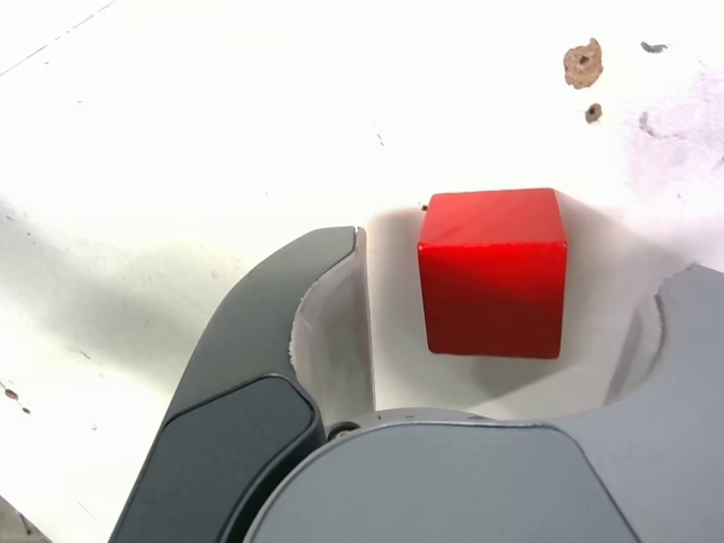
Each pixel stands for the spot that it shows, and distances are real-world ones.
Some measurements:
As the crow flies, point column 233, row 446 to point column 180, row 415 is 1.2 centimeters.
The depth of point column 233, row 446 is 6.4 centimeters.
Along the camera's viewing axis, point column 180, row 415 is 6.9 centimeters out.
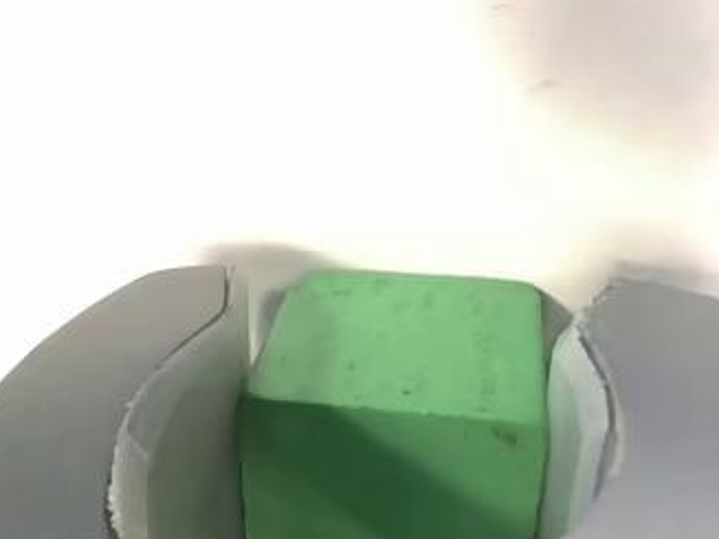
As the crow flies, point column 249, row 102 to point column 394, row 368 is 4.9 centimeters.
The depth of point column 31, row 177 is 15.0 centimeters.
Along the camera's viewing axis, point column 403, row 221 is 13.9 centimeters out.
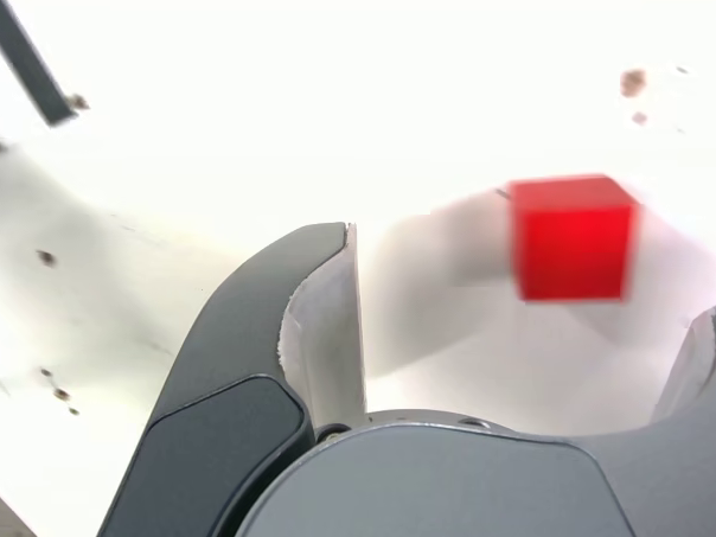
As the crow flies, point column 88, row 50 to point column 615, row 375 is 30.8 centimeters.
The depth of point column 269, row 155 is 22.3 centimeters.
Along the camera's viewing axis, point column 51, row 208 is 26.1 centimeters out.
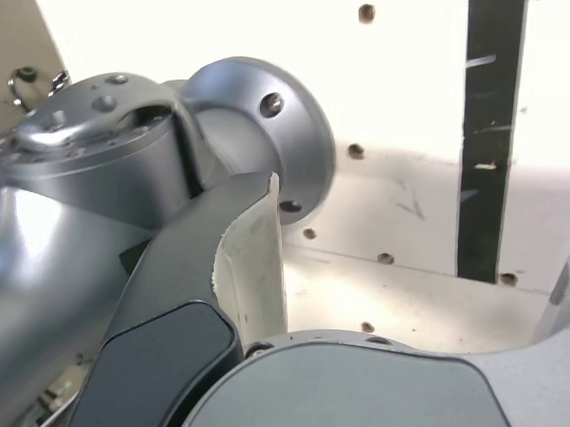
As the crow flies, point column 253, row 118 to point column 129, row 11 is 11.6 centimeters.
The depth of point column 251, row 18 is 20.3 centimeters.
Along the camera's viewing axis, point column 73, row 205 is 12.7 centimeters out.
